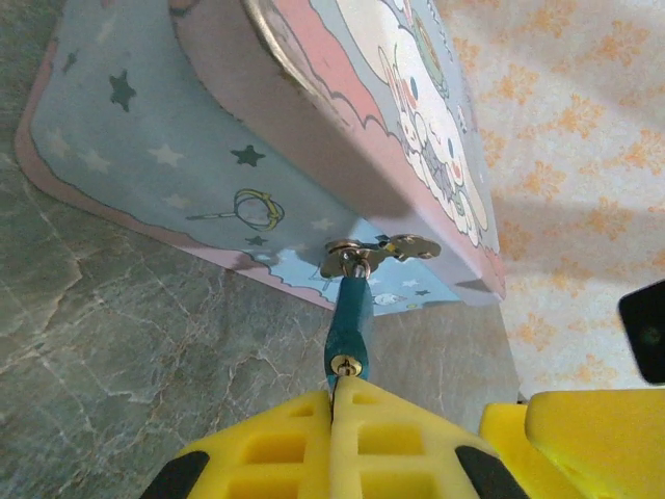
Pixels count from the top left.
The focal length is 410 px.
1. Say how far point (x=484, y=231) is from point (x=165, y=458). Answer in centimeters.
about 13.8 cm
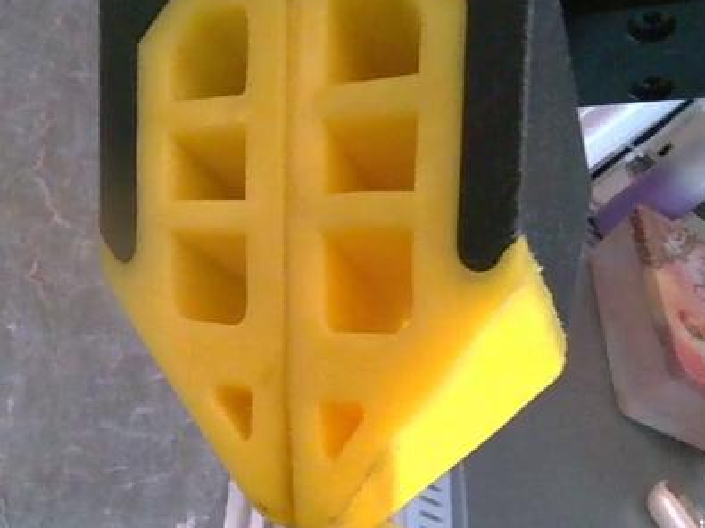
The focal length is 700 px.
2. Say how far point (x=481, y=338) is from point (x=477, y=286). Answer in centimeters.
about 0.5 cm
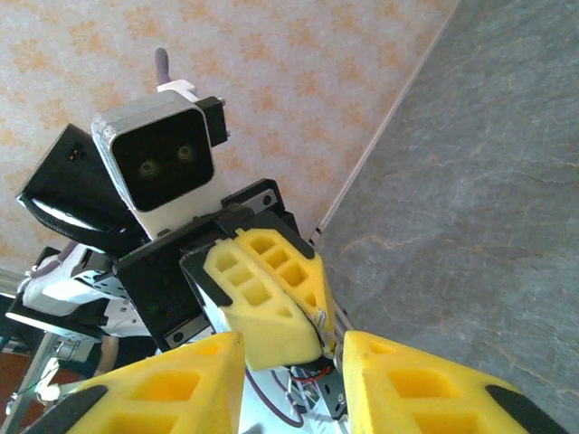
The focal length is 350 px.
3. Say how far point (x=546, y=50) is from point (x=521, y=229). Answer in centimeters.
about 24.5 cm
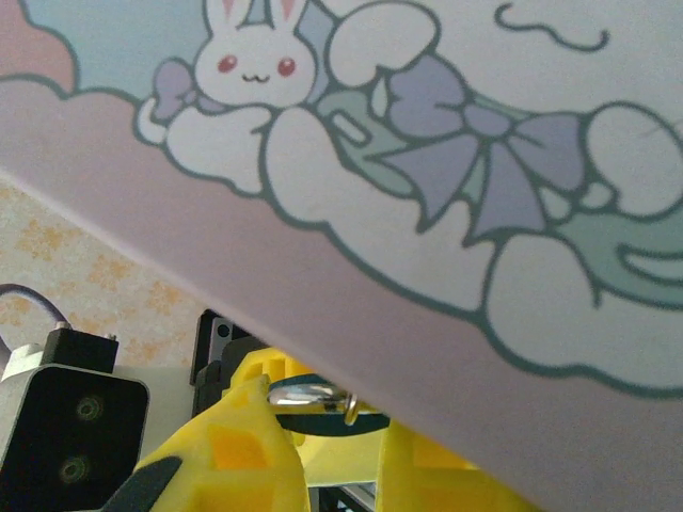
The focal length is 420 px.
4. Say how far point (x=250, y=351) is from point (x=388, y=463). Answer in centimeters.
about 10.0 cm
